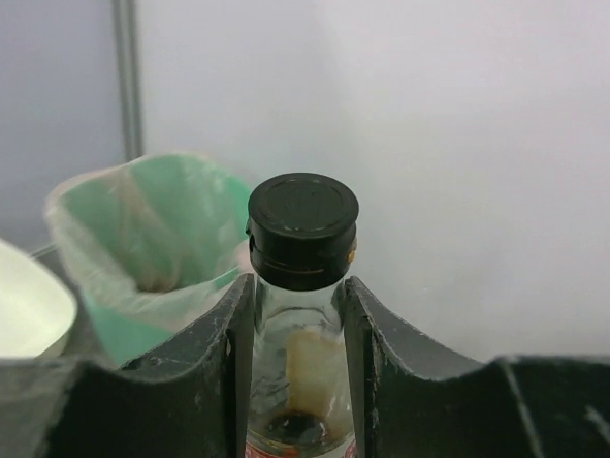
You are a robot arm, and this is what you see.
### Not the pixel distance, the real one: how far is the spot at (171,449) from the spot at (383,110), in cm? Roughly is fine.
I'd say 47 cm.

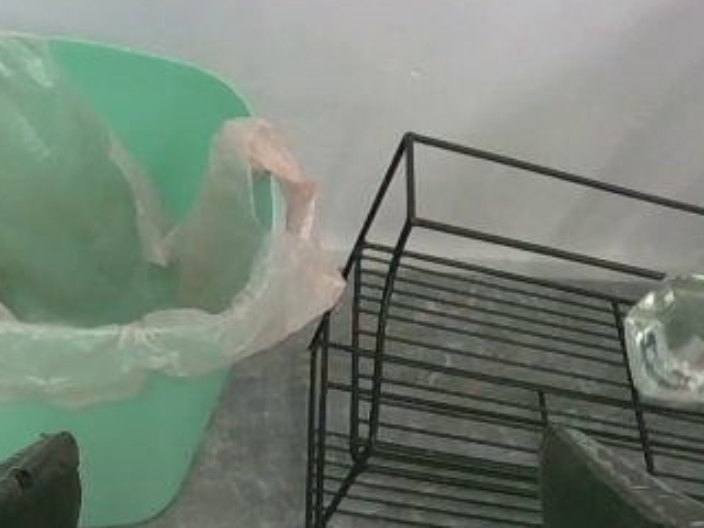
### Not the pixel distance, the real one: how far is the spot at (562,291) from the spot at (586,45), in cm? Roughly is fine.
I'd say 27 cm.

